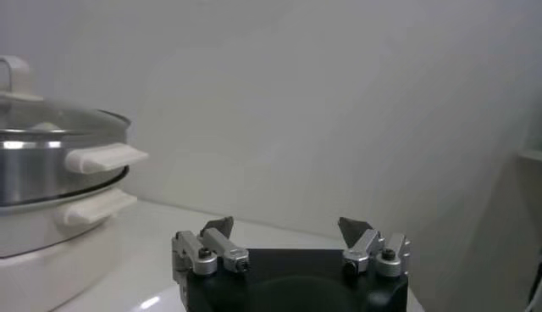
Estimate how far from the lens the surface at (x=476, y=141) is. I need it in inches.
23.5
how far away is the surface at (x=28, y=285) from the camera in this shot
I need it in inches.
11.5
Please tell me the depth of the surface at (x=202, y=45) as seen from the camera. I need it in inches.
23.8
